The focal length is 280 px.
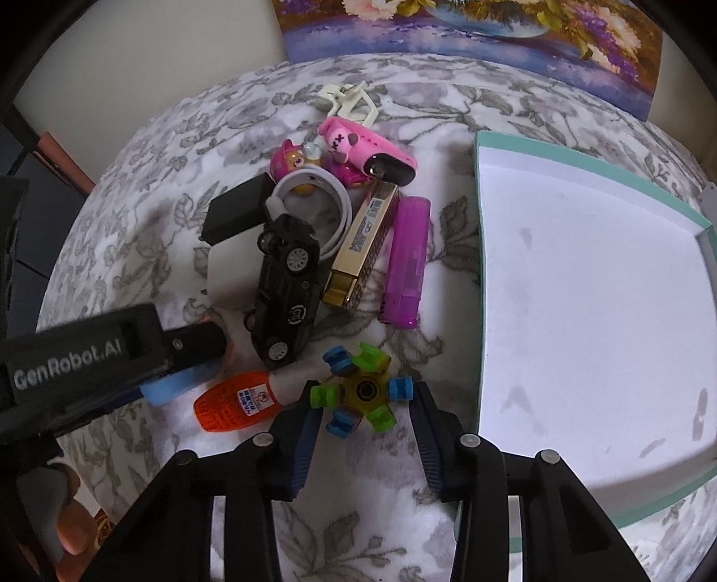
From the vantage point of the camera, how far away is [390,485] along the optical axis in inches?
4.69

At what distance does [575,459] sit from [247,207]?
0.799 ft

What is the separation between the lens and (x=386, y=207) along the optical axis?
14.6cm

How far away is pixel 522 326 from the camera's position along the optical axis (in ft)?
0.424

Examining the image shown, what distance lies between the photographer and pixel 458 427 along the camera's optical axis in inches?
3.24

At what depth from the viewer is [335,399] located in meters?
0.100

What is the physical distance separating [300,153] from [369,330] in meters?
0.127

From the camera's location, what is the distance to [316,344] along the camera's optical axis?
0.489 feet

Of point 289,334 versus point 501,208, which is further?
point 501,208

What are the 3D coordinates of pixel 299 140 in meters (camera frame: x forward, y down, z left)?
(0.212, -0.161, 0.059)

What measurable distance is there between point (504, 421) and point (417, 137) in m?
0.208

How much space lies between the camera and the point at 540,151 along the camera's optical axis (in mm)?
137

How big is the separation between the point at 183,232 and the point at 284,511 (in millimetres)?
236

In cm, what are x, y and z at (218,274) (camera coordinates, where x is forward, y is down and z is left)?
(14.5, -2.4, 8.5)

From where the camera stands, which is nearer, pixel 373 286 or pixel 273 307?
pixel 273 307

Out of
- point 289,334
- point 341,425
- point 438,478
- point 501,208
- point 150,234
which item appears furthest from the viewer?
point 150,234

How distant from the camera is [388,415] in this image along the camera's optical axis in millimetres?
101

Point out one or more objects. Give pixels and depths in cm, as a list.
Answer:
- orange tube (233, 402): 12.6 cm
